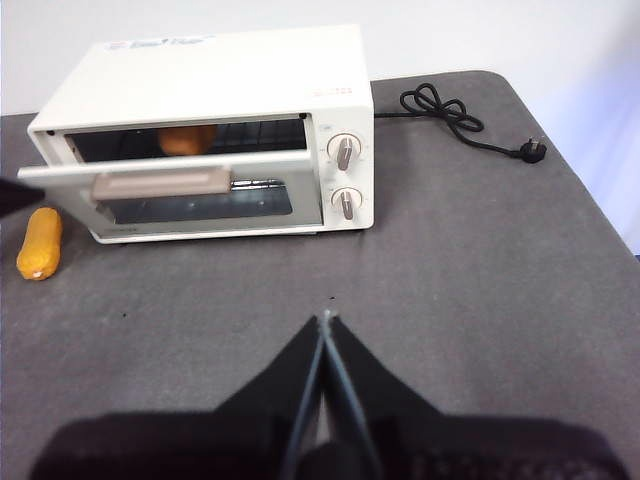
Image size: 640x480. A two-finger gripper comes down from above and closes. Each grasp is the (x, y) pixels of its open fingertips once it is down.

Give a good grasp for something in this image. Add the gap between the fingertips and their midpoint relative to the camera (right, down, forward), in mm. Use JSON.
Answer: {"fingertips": [[19, 245], [78, 247]], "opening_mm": 86, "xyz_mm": [-377, 10, 611]}

